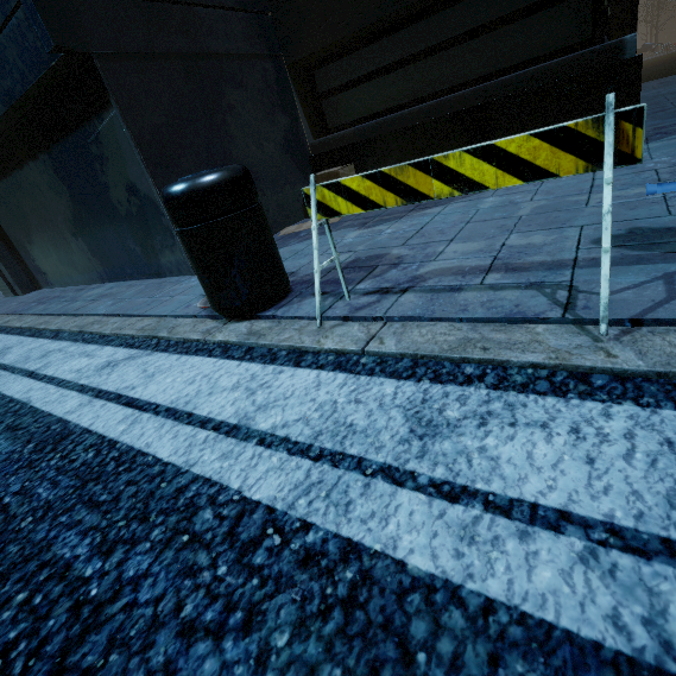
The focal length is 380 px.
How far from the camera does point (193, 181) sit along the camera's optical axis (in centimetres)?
220

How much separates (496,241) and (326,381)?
63.0 inches

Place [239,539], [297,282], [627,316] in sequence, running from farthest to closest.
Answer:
[297,282]
[627,316]
[239,539]

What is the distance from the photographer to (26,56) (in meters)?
3.52

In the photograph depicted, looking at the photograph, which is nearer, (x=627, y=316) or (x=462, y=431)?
(x=462, y=431)

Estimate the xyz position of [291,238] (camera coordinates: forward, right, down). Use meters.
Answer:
(4.69, -0.57, -1.24)

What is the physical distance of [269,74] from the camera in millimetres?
5089

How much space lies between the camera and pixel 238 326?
2.58 m

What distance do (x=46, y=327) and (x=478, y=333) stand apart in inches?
182

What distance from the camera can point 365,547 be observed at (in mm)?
980

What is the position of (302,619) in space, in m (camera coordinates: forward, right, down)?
(0.88, -0.08, 0.63)

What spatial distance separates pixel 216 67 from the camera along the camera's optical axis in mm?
4434

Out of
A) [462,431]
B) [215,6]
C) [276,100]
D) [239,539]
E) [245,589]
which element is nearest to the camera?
[245,589]

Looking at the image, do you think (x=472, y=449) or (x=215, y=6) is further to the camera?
(x=215, y=6)

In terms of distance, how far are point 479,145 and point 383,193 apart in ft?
1.59

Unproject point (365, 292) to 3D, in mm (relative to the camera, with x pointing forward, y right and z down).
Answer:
(2378, 173, -286)

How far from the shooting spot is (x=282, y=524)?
1112mm

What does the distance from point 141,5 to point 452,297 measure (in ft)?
14.3

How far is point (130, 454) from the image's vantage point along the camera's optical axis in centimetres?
165

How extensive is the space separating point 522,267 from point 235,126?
4.16 m

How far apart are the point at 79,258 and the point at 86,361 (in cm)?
372

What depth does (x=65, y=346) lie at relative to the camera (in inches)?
139
